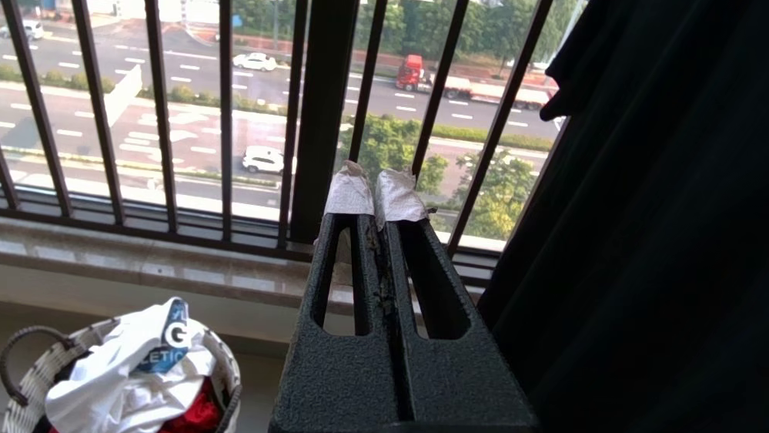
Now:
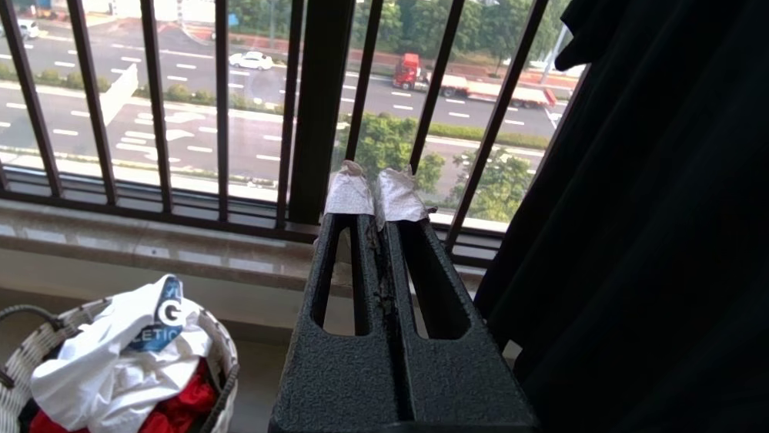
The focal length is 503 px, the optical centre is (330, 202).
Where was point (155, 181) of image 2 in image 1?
[160, 199]
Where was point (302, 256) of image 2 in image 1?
[303, 274]
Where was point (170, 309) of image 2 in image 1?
[176, 331]
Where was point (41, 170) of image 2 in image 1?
[51, 190]
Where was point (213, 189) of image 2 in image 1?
[217, 207]
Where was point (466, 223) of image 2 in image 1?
[465, 237]
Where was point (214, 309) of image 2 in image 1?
[217, 326]
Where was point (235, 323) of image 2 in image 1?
[238, 338]
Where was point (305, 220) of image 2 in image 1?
[306, 240]
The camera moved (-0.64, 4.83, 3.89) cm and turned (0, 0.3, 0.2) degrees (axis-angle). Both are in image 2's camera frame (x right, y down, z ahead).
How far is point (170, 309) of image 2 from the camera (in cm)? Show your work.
Match in image 1: (176, 331)
Lens distortion: small
With the camera's turn undone = (176, 331) rotated by (0, -0.3, -0.2) degrees = (174, 332)
Parallax in y = 332 − 309 = 23 px
Pixels from centre = 332 − 202 = 130 px
Depth = (focal length × move down − pixels from centre × move ahead) / parallax = (503 × 4.83 − 130 × 3.89) / 23 = (2429.49 − 505.7) / 23 = 1923.79 / 23 = 83.6 cm
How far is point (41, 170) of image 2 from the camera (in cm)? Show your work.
Match in image 1: (51, 190)
Lens distortion: small
With the camera's turn undone = (51, 190) rotated by (0, -0.3, -0.2) degrees = (48, 191)
Parallax in y = 191 − 170 = 21 px
Pixels from centre = 191 − 202 = -11 px
Depth = (focal length × move down − pixels from centre × move ahead) / parallax = (503 × 4.83 − (-11) × 3.89) / 21 = (2429.49 − (-42.79)) / 21 = 2472.28 / 21 = 117.7 cm
